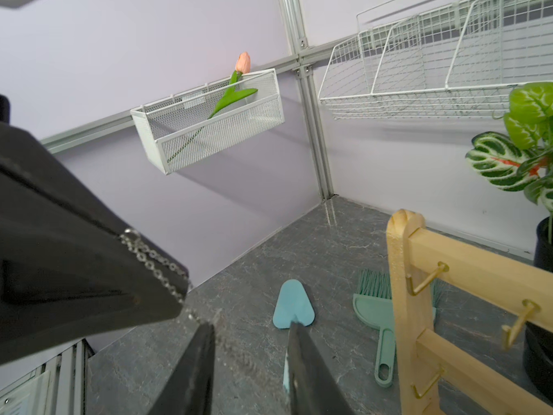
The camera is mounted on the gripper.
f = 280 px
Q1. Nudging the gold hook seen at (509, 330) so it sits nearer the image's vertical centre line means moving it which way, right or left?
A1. Left.

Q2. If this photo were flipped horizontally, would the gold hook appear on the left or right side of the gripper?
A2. Left.

